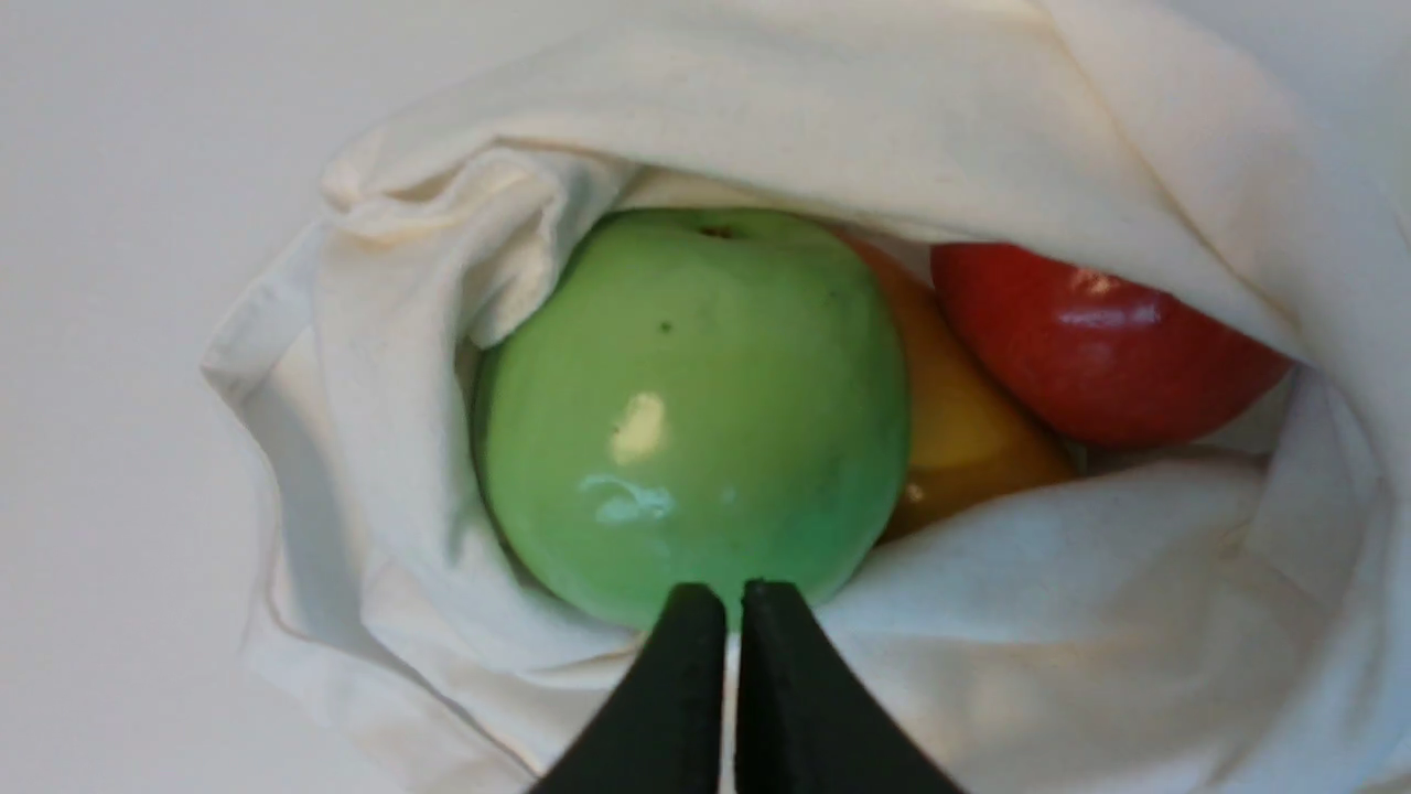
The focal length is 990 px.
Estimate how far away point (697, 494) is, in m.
0.157
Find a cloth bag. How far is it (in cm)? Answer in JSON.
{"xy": [1133, 632], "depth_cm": 18.7}
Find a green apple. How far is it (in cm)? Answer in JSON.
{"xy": [692, 433], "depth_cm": 15.6}
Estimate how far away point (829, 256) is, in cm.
17.7
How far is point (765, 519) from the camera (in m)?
0.159
